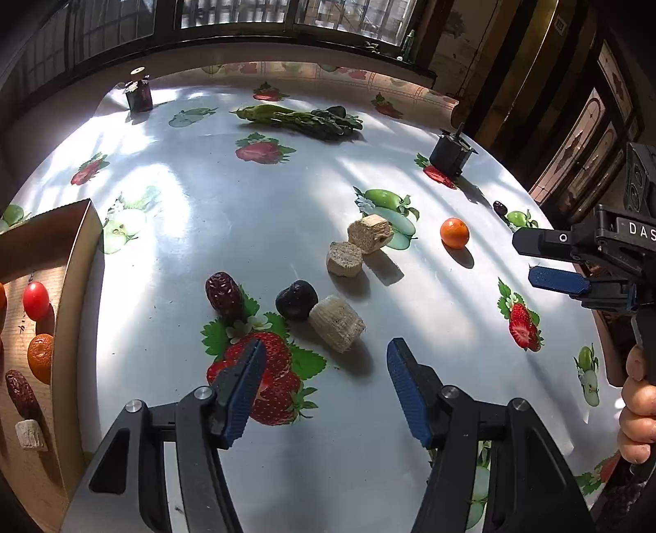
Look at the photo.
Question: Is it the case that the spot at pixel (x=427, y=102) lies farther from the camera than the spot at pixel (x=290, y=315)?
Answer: yes

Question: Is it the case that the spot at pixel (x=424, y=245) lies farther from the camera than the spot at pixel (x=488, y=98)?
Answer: no

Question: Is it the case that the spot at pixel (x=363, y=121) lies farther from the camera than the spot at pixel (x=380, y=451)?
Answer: yes

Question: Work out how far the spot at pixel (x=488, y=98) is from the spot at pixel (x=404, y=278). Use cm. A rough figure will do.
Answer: 139

